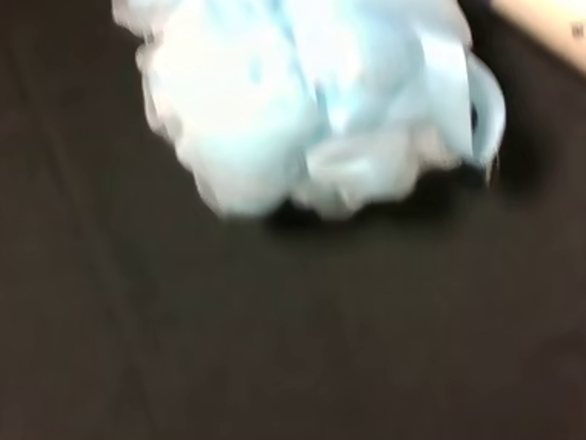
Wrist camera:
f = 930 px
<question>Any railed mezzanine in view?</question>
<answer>no</answer>
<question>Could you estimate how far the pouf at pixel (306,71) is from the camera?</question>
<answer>364 mm</answer>
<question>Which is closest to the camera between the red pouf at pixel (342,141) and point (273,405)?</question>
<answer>not in frame</answer>
